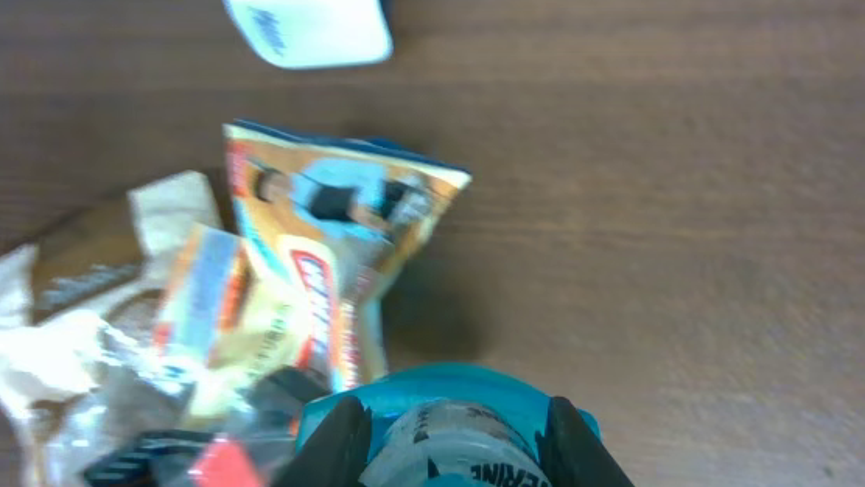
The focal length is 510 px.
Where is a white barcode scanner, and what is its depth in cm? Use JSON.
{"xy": [304, 5], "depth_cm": 28.6}
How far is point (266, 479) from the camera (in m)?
0.239
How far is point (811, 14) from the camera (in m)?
0.292
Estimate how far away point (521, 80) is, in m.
0.312
